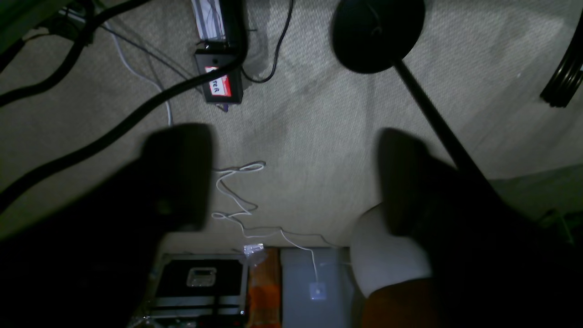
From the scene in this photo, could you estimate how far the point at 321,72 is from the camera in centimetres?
65.8

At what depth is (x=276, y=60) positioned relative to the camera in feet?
2.061

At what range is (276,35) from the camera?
1.917 ft

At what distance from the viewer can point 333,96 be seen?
2.339 ft
